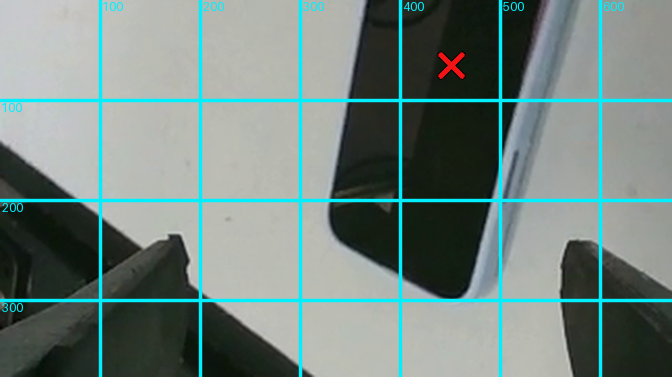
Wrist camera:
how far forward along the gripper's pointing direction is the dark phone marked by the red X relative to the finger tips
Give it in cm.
11.6 centimeters.
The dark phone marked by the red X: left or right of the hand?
Right.
